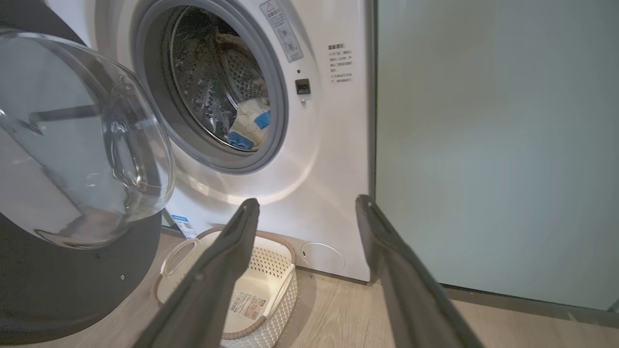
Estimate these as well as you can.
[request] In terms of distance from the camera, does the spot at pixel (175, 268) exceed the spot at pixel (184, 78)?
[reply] No.
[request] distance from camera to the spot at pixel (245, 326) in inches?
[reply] 20.5 in.
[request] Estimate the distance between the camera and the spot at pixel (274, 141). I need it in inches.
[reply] 16.6 in.
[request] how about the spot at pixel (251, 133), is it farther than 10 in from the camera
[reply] Yes.
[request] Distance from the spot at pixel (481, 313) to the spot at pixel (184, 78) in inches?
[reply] 35.3 in.
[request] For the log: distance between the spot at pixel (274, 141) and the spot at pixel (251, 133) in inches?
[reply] 8.8 in.
